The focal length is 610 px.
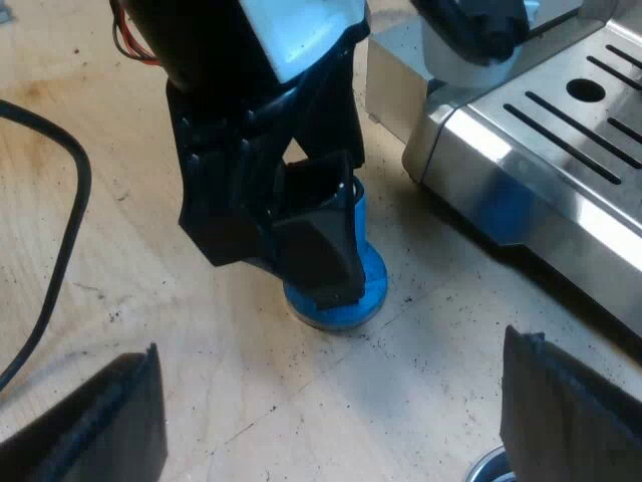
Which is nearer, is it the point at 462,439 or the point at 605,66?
the point at 462,439

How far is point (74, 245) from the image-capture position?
319 mm

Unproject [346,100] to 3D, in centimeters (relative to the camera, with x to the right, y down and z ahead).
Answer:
(0.7, -6.6, 26.9)

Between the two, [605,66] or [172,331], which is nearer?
[172,331]

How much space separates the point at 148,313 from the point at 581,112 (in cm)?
22.7

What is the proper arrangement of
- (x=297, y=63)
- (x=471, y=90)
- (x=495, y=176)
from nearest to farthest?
(x=297, y=63)
(x=495, y=176)
(x=471, y=90)

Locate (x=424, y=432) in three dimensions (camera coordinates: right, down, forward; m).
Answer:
(0.040, 0.075, 0.257)

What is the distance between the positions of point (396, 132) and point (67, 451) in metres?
0.316

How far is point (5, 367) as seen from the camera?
0.277 metres

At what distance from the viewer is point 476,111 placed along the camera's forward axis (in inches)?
11.62

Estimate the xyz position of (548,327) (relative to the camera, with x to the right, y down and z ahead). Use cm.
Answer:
(10.2, 3.5, 28.7)

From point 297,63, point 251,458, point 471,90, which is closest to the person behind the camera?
point 297,63

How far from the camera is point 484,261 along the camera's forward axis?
31.1 cm

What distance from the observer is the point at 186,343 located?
0.283 metres

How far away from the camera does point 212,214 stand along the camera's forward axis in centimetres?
17.0

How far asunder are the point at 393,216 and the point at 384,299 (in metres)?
0.054

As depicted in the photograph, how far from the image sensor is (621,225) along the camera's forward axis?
25.3cm

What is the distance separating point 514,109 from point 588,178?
0.052 m

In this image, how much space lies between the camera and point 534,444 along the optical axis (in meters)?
0.101

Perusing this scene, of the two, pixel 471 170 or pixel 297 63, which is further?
pixel 471 170

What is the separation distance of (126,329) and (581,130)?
23.2 cm

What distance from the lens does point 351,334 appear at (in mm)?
285

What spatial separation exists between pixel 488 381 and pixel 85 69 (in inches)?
12.70
